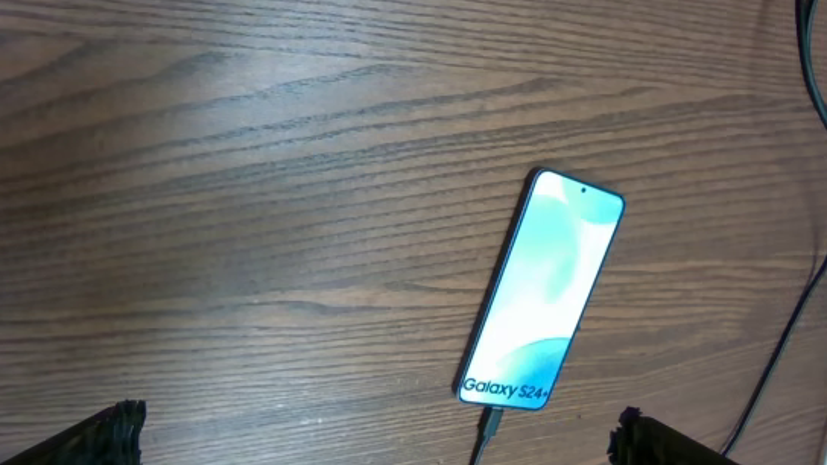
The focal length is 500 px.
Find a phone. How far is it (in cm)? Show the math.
Pixel: (570, 213)
Endpoints: (498, 405), (580, 182)
Apparent size = sqrt((580 - 498)^2 + (405 - 182)^2) = 238 px
Actual size: about 15.5 cm
Depth = focal length * actual size / apparent size = 500 * 15.5 / 238 = 32.6 cm
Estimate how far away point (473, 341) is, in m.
0.321
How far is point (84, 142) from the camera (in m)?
0.217
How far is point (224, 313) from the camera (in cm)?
26.0
